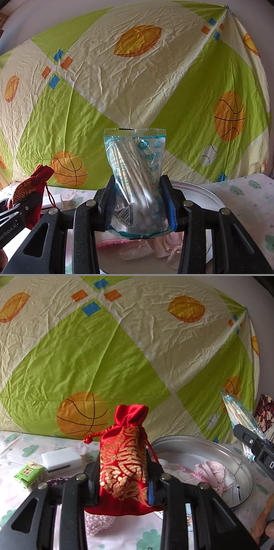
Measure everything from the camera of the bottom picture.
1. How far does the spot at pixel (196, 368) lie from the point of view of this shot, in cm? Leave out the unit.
35.1
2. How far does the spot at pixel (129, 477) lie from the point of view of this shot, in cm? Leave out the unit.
7.9
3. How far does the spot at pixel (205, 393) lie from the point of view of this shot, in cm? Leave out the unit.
41.4
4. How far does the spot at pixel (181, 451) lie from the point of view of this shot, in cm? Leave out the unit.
37.6
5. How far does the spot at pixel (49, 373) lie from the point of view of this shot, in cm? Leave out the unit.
26.1
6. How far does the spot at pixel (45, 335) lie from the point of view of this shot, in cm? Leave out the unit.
22.5
